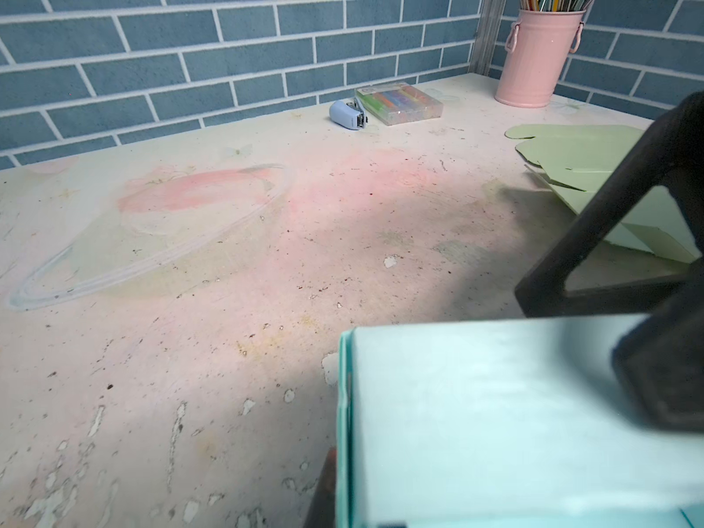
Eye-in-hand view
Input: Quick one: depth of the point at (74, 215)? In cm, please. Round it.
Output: That's 31 cm.
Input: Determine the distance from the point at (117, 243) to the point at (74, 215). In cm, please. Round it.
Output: The distance is about 9 cm.
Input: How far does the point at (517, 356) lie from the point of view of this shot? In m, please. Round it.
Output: Around 0.06 m.
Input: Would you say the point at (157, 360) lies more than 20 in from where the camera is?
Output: No
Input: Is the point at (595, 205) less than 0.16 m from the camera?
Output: Yes
